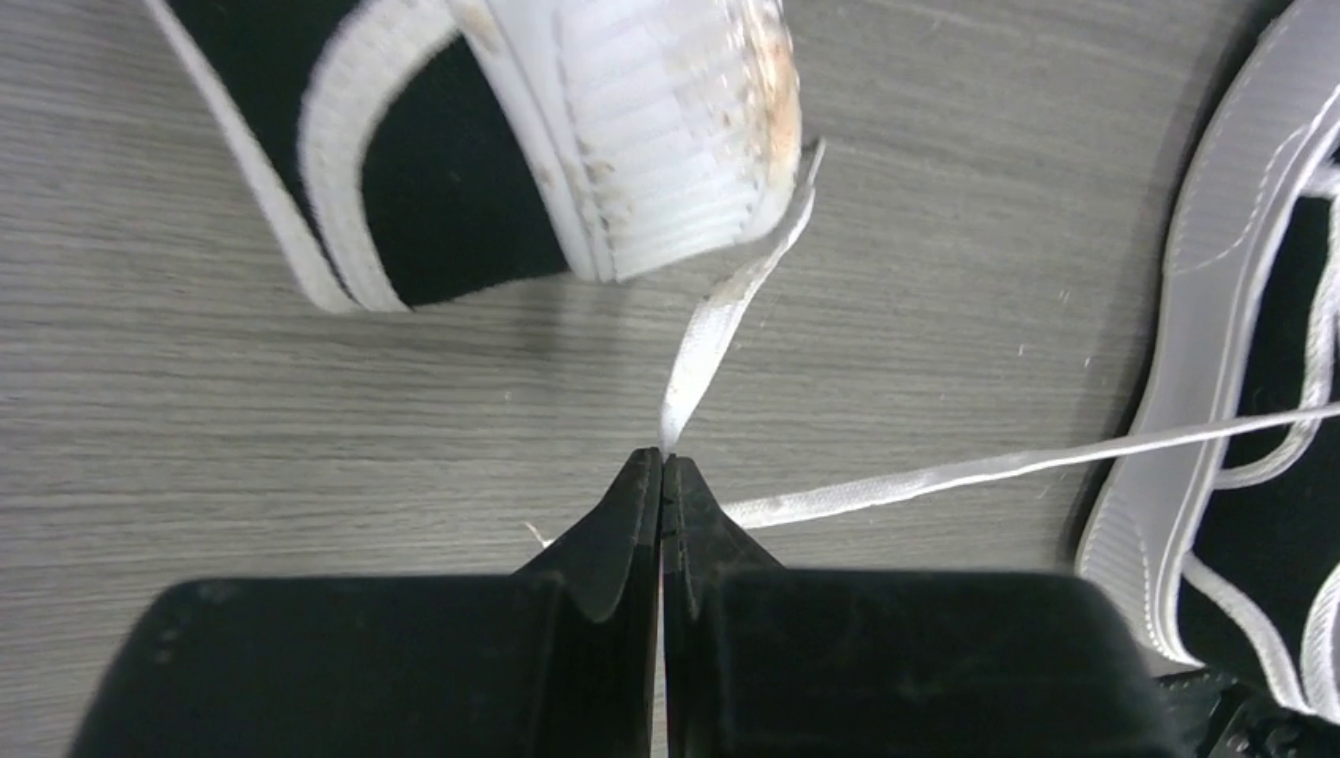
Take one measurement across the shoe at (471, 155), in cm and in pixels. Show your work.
Real size ≈ 8.0 cm
Endpoints: (234, 155), (798, 155)
Apparent size = 798 − 234 = 564 px
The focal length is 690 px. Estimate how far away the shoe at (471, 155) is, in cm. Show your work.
Distance from the camera = focal length × real size / apparent size = 690 × 8.0 / 564 = 9.8 cm
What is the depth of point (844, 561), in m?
0.245
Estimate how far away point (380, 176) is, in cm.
9.4
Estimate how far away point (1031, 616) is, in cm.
3.3
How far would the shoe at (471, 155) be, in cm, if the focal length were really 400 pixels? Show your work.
Distance from the camera = focal length × real size / apparent size = 400 × 8.0 / 564 = 5.7 cm
